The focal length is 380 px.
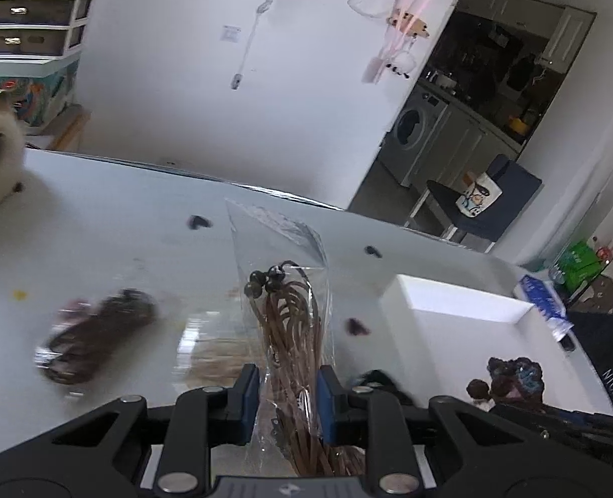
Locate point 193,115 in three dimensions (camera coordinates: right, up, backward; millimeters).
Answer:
(-392, 482, -1230)

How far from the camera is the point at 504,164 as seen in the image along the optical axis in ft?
5.426

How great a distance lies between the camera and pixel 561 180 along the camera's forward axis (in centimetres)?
168.6

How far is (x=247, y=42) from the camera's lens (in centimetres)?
110.1

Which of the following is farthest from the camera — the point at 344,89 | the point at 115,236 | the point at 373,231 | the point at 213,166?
the point at 213,166

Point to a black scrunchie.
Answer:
(376,380)

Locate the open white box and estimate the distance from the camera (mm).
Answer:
[455,321], 506 mm

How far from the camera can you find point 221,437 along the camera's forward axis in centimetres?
8.9

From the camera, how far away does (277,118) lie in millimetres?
1306

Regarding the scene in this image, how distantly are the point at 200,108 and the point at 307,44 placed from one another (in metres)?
0.430

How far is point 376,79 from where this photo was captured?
126.1 cm

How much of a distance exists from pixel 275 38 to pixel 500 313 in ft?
3.496

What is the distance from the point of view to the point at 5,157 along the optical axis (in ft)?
1.036

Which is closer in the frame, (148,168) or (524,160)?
(148,168)

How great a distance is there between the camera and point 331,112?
132.8cm

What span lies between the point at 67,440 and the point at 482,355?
51.6 cm

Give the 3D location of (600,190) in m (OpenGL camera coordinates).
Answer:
(1.587, 0.363, -1.550)

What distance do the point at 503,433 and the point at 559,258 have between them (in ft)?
7.675

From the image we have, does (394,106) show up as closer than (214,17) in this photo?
No
